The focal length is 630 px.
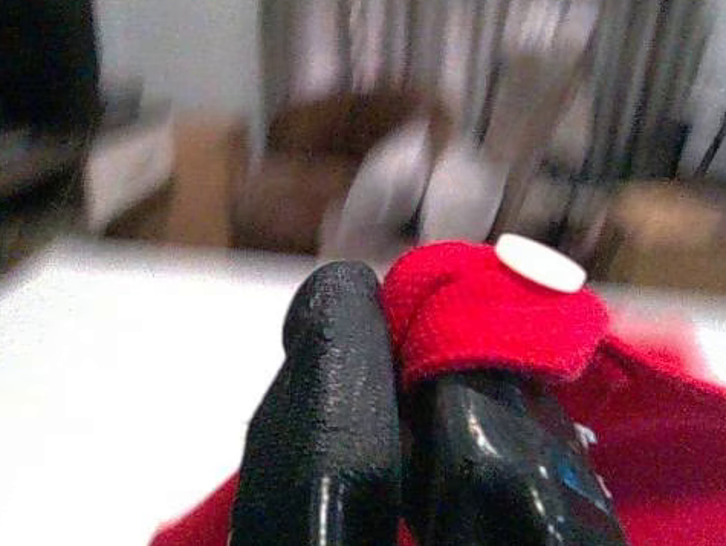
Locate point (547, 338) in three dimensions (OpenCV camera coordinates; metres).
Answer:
(0.021, 0.007, 0.072)

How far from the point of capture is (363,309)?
7.5 cm

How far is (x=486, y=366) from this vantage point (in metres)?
0.069

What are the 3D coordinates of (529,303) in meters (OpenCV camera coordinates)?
(0.020, 0.004, 0.076)

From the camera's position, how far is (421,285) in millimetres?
83

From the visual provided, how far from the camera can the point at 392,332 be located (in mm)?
79

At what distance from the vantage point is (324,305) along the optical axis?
0.243ft

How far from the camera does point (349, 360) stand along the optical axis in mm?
66

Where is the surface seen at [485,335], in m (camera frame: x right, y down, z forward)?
(0.014, 0.007, 0.071)

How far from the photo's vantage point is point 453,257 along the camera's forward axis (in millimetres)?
85

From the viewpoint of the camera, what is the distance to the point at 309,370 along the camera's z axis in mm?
65

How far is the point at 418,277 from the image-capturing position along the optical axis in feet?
0.276
